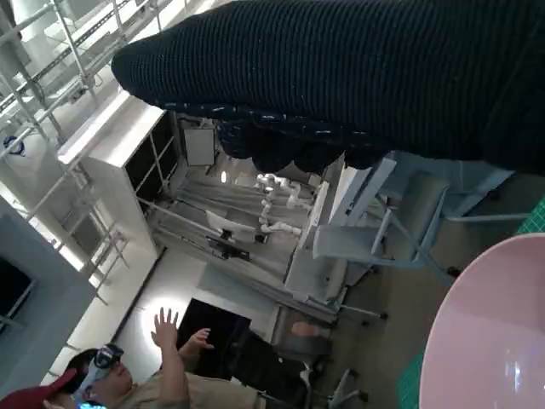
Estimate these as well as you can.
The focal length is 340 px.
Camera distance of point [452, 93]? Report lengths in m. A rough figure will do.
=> 0.07m, roughly.
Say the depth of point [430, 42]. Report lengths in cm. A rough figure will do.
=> I'd say 7cm.
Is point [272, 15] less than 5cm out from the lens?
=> no
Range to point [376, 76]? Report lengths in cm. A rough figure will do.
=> 8cm, roughly.
